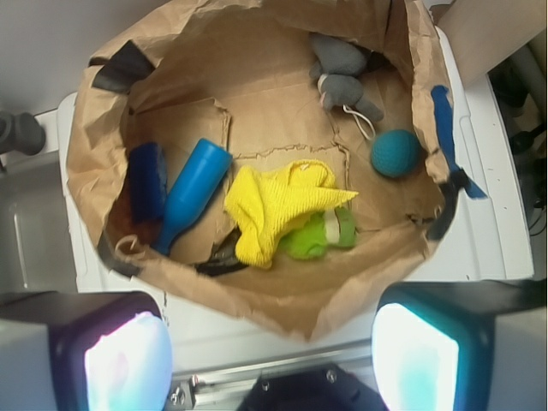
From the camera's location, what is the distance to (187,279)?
14.1 cm

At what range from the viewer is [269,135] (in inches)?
10.52

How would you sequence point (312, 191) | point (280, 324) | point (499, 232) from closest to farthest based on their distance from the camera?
point (280, 324) → point (312, 191) → point (499, 232)

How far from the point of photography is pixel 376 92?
0.257m

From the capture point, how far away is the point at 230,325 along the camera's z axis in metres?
0.265

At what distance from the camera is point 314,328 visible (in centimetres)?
13.5

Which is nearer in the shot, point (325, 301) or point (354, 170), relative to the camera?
point (325, 301)

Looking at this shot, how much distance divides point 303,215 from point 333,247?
2.22 inches

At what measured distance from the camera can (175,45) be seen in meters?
0.187

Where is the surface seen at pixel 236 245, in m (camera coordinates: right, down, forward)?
(-0.019, 0.029, 0.230)

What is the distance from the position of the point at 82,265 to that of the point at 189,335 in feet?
0.421

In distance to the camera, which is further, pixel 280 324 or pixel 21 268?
pixel 21 268

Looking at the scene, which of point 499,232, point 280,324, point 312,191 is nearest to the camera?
point 280,324

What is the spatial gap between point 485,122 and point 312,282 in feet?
0.812

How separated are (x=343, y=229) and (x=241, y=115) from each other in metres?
0.144

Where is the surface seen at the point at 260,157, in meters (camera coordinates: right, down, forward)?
(0.000, -0.048, 0.265)

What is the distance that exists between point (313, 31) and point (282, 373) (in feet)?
0.988

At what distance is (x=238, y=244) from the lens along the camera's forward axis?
0.228 meters

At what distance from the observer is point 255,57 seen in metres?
0.259

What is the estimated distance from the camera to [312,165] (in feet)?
0.757

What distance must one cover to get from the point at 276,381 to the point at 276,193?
0.179 meters

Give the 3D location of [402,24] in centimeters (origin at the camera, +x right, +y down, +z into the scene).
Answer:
(9.3, -12.2, 17.5)
